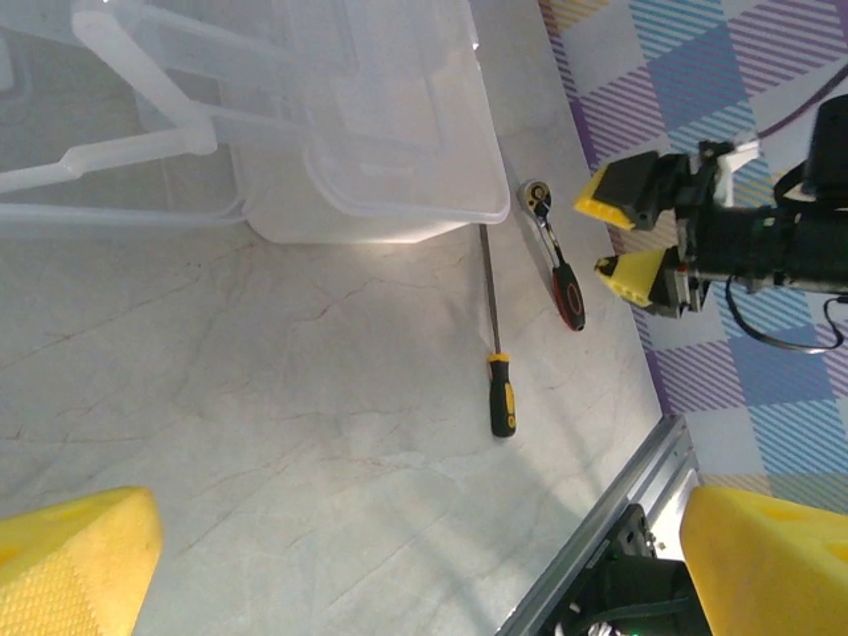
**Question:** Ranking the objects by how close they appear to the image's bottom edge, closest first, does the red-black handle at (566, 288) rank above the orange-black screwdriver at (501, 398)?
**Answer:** no

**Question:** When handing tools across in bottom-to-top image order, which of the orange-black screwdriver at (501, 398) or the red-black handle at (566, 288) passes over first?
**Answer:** the orange-black screwdriver

